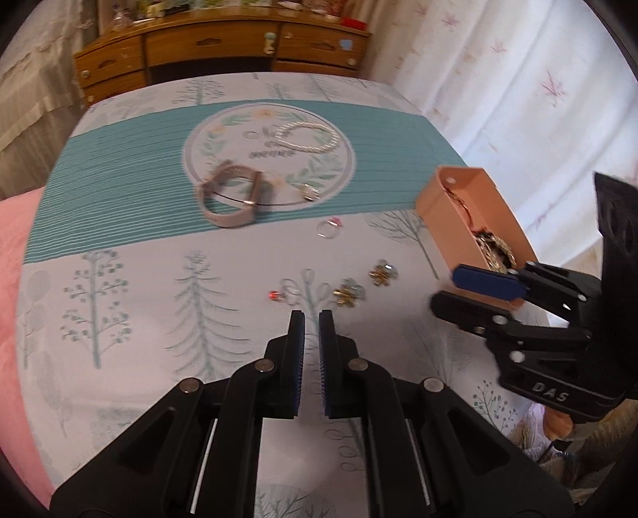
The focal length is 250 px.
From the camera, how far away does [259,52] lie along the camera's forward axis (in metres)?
0.664

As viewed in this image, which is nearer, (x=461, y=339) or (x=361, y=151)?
(x=461, y=339)

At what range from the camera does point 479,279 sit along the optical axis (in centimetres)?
14.7

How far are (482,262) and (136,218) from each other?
0.328 m

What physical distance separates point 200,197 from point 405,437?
214 millimetres

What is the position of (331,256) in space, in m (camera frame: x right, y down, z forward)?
(0.016, 0.005, 0.210)

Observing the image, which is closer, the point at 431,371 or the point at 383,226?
the point at 431,371

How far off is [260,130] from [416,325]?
0.916 feet

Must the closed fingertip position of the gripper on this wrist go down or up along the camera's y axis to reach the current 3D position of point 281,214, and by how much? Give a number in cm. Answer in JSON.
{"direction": "up", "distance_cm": 6.8}

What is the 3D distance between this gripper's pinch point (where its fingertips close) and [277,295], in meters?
0.059

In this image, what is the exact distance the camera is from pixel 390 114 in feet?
1.243

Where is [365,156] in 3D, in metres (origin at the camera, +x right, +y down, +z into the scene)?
(0.068, -0.120, 0.291)

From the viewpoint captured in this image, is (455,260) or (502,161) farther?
(502,161)

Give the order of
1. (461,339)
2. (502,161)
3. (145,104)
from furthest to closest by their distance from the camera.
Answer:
(502,161) > (145,104) > (461,339)

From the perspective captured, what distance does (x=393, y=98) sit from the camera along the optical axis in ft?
1.408

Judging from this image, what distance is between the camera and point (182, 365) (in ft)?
0.468

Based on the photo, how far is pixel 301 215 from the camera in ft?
0.737

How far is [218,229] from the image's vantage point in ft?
0.657

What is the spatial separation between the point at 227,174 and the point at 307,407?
215 millimetres

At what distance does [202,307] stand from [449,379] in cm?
22.0

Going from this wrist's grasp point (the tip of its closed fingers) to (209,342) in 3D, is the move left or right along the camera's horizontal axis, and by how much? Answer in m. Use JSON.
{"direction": "left", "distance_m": 0.074}

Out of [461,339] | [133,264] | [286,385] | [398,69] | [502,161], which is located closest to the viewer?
[286,385]

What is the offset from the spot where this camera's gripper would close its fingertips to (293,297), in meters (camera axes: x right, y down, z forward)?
(-0.014, 0.001, 0.055)

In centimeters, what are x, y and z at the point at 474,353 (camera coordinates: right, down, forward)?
(16.2, 10.3, 19.1)

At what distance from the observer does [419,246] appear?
23.8cm

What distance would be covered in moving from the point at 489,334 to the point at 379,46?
97.3 centimetres

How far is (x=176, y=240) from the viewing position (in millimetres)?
186
